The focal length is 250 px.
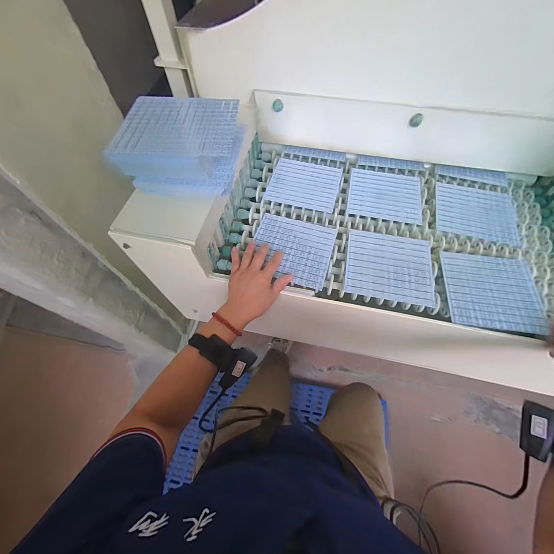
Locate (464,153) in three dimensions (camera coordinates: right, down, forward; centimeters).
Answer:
(43.2, -28.5, 58.3)

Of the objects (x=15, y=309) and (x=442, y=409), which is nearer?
(x=442, y=409)

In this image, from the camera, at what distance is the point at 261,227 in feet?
1.765

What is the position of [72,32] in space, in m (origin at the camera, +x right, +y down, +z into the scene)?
(-0.435, -0.519, 0.539)

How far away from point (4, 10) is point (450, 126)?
836 mm

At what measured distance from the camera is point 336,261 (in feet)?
1.707

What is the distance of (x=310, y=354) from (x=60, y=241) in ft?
3.558

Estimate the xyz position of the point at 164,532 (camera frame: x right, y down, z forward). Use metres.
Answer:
(-0.084, 0.192, 0.190)

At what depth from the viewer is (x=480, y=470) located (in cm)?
112.6

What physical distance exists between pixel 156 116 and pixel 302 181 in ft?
1.060

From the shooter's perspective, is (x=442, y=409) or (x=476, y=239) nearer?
(x=476, y=239)

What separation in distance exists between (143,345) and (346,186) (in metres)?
1.202

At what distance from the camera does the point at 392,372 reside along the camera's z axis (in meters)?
1.295

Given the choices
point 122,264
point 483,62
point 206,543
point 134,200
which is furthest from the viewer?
point 122,264

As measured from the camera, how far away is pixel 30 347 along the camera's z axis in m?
1.390

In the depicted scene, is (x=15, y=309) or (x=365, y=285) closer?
(x=365, y=285)

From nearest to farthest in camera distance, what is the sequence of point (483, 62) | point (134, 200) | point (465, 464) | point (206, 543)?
1. point (206, 543)
2. point (134, 200)
3. point (483, 62)
4. point (465, 464)

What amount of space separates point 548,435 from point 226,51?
2.747 feet

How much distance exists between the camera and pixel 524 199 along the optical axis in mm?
591

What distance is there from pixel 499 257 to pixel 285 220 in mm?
433

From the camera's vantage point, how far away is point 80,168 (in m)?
0.601

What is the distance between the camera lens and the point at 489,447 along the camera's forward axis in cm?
113.7

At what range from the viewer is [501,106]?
20.79 inches
